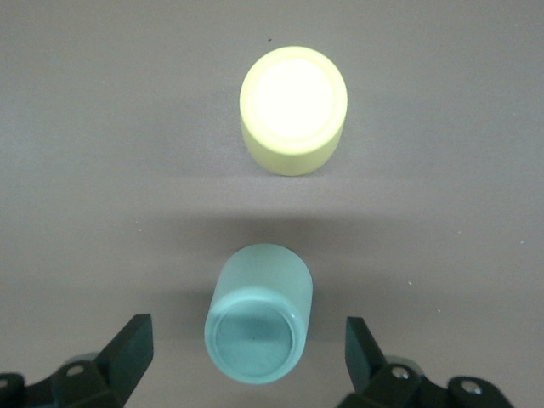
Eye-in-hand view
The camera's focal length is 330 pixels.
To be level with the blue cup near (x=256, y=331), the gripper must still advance 14 mm.
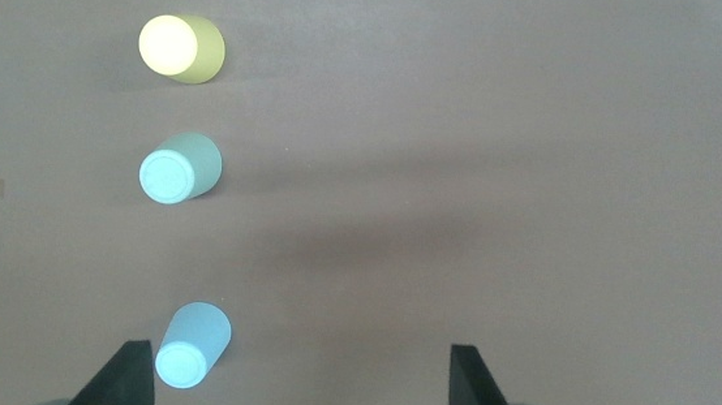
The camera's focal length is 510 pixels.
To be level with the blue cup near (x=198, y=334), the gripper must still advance 387 mm.
